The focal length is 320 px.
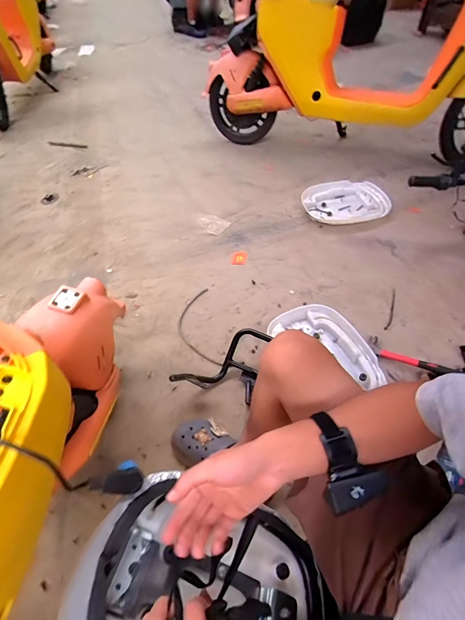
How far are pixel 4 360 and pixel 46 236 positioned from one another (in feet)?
4.06

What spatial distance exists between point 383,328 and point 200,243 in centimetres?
75.8

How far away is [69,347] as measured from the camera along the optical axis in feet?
2.03

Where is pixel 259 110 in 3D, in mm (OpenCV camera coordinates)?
(139, -1028, 1651)

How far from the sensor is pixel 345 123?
167.0cm

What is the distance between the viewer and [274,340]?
51.8cm

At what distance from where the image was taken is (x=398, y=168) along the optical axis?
1.68 metres

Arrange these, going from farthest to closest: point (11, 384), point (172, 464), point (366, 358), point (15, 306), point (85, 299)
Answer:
1. point (15, 306)
2. point (366, 358)
3. point (172, 464)
4. point (85, 299)
5. point (11, 384)

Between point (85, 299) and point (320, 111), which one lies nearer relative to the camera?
point (85, 299)

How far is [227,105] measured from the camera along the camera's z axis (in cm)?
168.6

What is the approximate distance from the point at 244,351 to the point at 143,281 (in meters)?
0.48

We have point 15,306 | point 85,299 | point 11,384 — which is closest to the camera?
point 11,384

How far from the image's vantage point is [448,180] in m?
1.13

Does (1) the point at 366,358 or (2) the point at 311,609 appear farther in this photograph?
(1) the point at 366,358

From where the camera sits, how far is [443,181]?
113.3 cm

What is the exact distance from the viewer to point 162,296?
1.14 m

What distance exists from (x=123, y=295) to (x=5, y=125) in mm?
1772

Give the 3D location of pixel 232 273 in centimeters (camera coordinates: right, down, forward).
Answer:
(-0.1, -13.9, 120.5)

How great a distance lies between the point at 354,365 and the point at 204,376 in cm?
44.1

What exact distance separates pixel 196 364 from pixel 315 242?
70.1 cm

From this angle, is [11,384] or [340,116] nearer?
[11,384]

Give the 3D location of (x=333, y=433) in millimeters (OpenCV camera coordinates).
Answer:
(119, 145, 376)

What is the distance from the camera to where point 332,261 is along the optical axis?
1.23 meters
